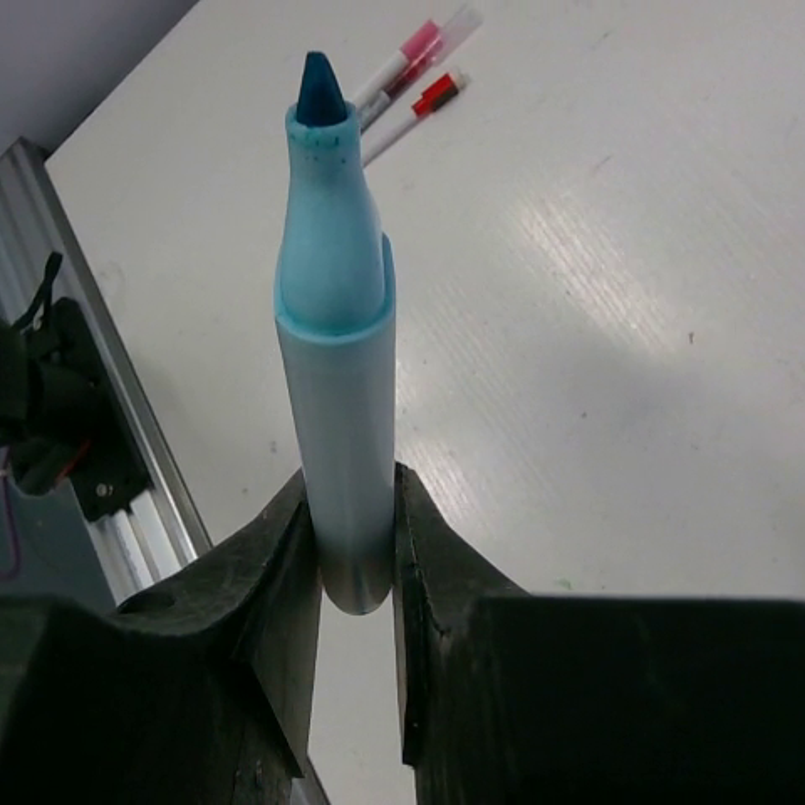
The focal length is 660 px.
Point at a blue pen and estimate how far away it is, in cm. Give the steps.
Location: (332, 269)
Opposite edges: (279, 332), (393, 332)
Apparent span = 393 - 279 = 114 px
Real span ≈ 1.4 cm
Distance = focal length × real span / apparent span = 660 × 1.4 / 114 = 8.1 cm
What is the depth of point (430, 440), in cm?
44.2
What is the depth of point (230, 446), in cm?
50.8
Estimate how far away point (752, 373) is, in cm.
36.8
